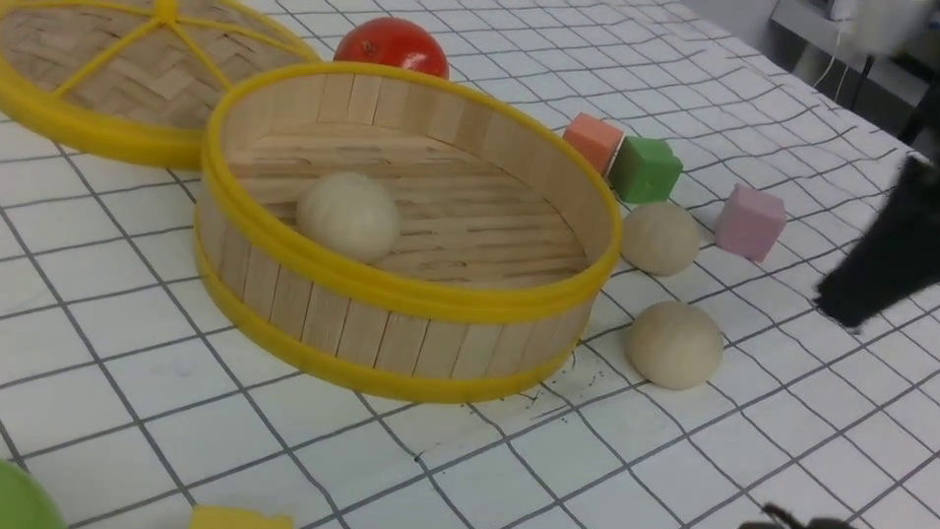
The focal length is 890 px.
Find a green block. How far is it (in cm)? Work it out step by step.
Pixel: (644, 173)
Edge pixels: (629, 202), (660, 140)
Apparent size = √((660 - 629)² + (202 - 140)²) = 69 px
True size ≈ 5.1 cm
Depth = focal length · true size / apparent size = 890 · 5.1 / 69 = 65.8 cm
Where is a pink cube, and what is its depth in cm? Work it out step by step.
Pixel: (753, 215)
Edge pixels: (739, 254), (763, 192)
Apparent size = √((763 - 739)² + (254 - 192)²) = 66 px
True size ≈ 4.6 cm
Depth = focal length · true size / apparent size = 890 · 4.6 / 66 = 62.0 cm
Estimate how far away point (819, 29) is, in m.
1.19
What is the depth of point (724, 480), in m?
0.45
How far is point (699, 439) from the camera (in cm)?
46.5
